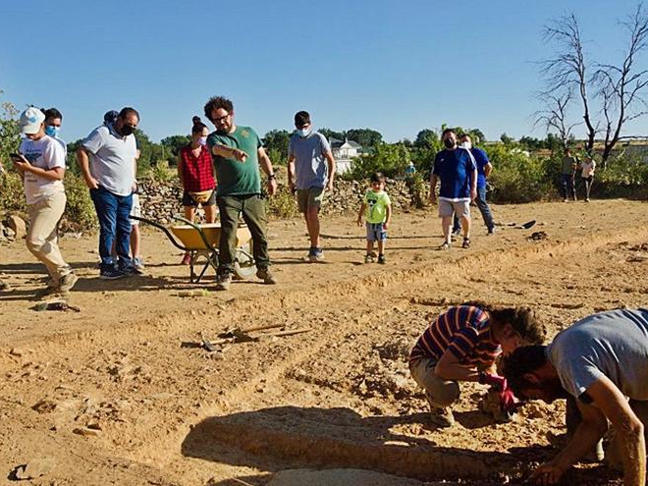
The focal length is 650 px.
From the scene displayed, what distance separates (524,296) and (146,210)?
8.31m

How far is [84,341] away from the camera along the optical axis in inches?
206

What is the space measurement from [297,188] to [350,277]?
4.96 feet

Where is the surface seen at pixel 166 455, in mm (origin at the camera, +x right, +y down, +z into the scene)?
(-906, 1219, 3717)

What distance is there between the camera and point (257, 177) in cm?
670

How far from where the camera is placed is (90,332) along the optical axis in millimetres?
5285

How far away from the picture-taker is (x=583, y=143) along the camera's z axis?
87.9 feet

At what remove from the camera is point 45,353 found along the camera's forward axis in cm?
501

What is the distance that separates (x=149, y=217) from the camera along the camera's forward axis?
41.9 ft

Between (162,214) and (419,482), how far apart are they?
1050 cm

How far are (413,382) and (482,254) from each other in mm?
4715

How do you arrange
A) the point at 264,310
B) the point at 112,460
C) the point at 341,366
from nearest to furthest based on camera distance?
1. the point at 112,460
2. the point at 341,366
3. the point at 264,310

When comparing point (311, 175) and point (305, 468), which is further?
point (311, 175)

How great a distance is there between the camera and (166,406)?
4.11m

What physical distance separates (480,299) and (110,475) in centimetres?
477

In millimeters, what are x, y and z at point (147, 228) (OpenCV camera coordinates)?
(-3329, -279, 12219)

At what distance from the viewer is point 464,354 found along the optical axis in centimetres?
354

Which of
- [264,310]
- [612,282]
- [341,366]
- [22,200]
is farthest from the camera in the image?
[22,200]

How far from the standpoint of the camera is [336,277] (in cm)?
744

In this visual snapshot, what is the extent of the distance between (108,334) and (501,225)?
9212 millimetres

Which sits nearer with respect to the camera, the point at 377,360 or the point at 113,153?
the point at 377,360

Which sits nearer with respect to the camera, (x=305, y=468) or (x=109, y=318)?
(x=305, y=468)

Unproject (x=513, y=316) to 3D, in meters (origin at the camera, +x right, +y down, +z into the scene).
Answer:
(0.97, 0.38, 3.31)
